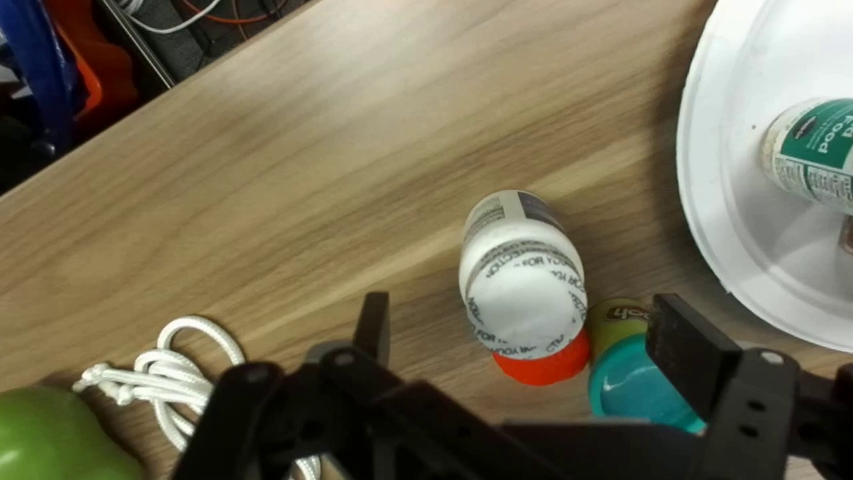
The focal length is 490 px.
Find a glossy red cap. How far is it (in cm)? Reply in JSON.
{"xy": [537, 372], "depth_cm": 21.6}
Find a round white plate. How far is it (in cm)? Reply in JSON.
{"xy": [771, 61], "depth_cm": 20.5}
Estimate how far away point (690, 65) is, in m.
0.210
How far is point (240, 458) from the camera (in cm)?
8.3
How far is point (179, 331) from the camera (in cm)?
27.7
